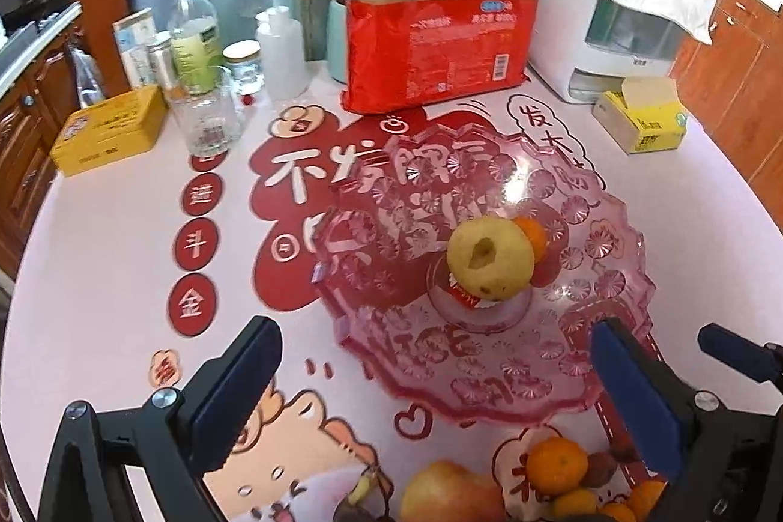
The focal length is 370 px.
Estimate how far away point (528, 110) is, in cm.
51.9
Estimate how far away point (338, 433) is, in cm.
23.5
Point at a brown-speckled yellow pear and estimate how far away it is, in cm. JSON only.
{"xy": [488, 254], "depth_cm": 28.6}
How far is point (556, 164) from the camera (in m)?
0.354
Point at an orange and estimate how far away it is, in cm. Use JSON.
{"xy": [555, 463], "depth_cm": 20.6}
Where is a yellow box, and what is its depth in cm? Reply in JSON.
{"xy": [645, 118], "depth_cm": 46.6}
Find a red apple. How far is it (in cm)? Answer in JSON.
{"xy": [451, 506], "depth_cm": 16.5}
